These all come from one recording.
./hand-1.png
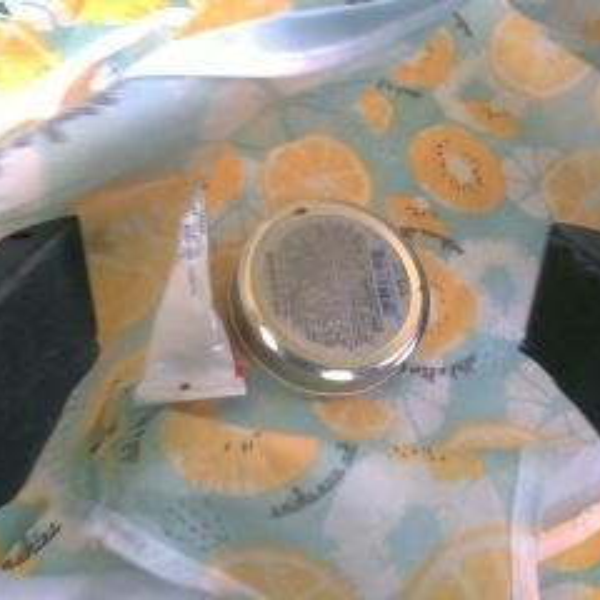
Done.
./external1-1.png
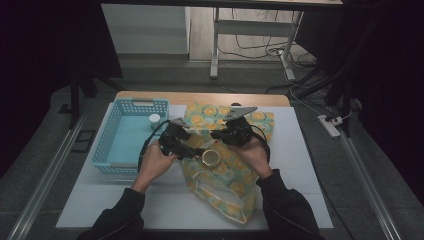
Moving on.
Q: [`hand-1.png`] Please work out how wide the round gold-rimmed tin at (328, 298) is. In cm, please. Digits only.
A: 6.8
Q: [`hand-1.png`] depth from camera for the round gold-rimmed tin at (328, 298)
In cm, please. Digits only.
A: 18.5
